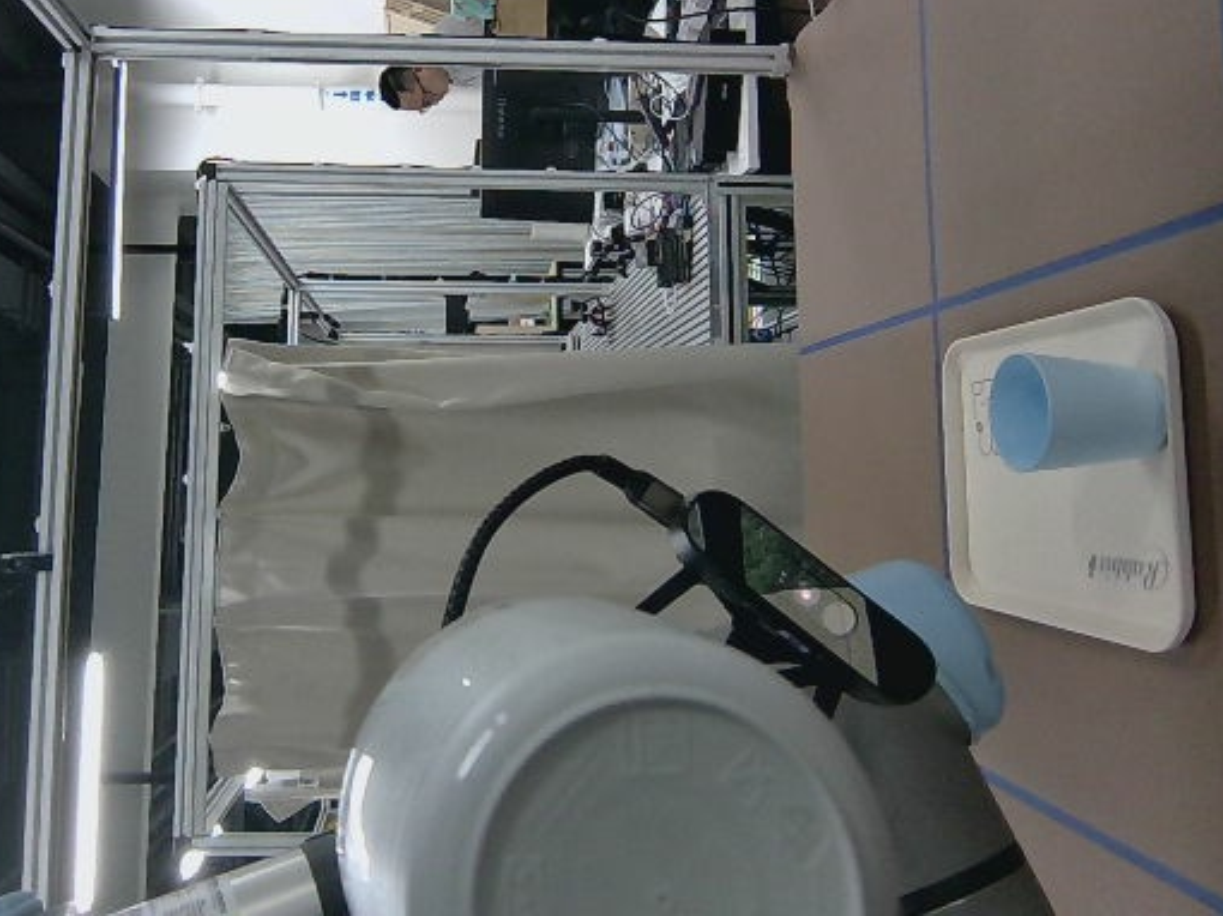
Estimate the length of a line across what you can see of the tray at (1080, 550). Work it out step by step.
Physical size ~ 22.3 cm
Edges: (1056, 317), (1075, 632)
Size in pixels = sqrt((1075 - 1056)**2 + (632 - 317)**2) = 316 px
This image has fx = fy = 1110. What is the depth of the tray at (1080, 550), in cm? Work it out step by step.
Depth = focal length * physical size / size in pixels = 1110 * 22.3 / 316 = 78.3 cm
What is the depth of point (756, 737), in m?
0.285
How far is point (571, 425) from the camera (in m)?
1.964
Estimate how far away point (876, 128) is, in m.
1.161
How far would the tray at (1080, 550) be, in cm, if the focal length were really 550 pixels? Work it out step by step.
Depth = focal length * physical size / size in pixels = 550 * 22.3 / 316 = 38.8 cm
